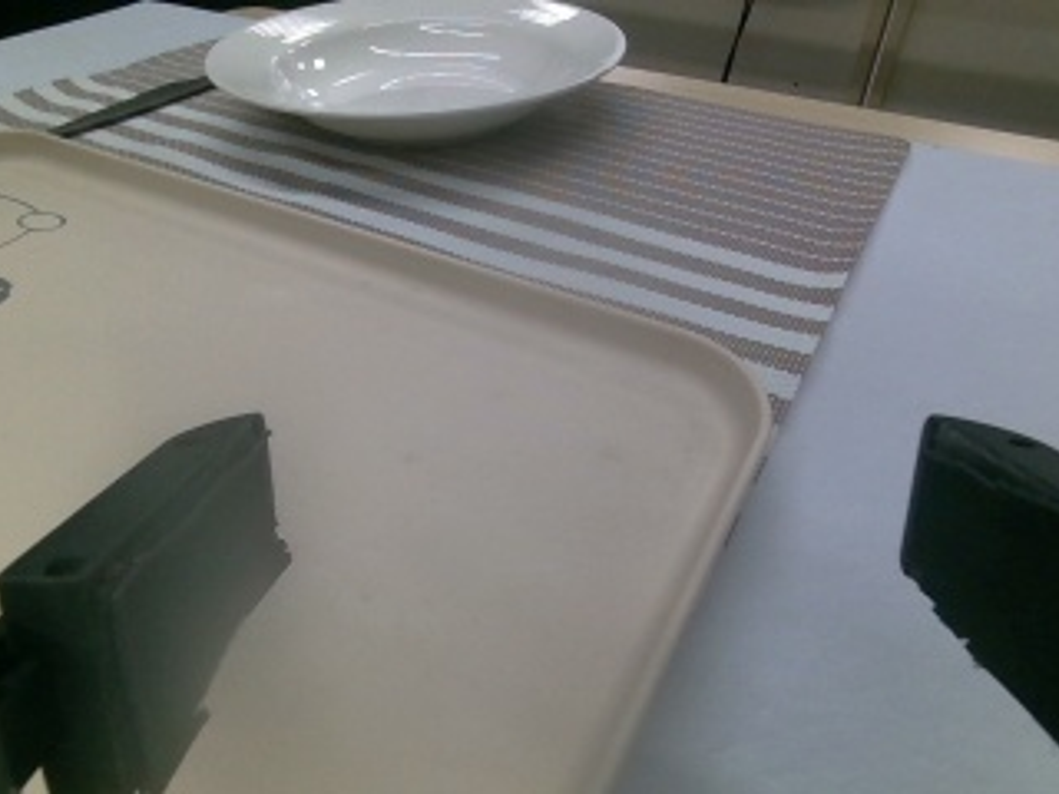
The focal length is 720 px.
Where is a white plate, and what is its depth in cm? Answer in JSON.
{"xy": [398, 71], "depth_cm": 41.5}
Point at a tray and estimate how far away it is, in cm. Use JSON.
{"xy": [81, 306], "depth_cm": 24.6}
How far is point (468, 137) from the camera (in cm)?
33.6
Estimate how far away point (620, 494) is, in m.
0.181
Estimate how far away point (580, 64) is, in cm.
36.6
